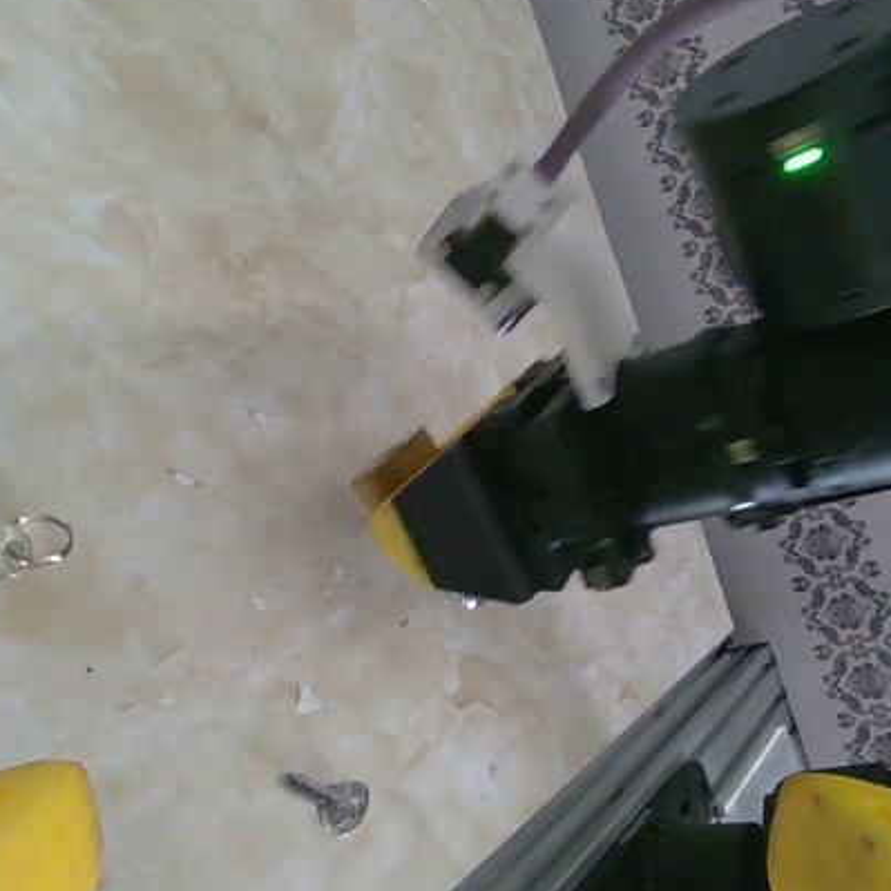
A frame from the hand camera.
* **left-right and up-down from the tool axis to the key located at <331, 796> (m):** 0.040 to the left, 0.182 down
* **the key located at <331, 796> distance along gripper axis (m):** 0.183
